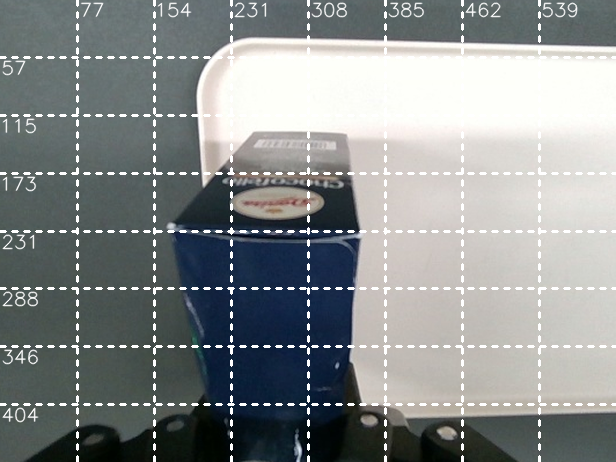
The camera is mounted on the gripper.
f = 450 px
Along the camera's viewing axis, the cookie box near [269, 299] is 9.3 cm out.
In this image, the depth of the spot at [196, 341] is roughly 10.1 cm.
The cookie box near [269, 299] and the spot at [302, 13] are 16.7 cm apart.
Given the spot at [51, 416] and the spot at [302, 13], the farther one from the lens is the spot at [51, 416].
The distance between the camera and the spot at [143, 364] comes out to 28.0 cm.
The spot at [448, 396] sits 29.8 cm from the camera.
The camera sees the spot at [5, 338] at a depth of 27.3 cm.
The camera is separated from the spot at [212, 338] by 9.9 cm.
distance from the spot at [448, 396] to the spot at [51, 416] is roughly 26.2 cm
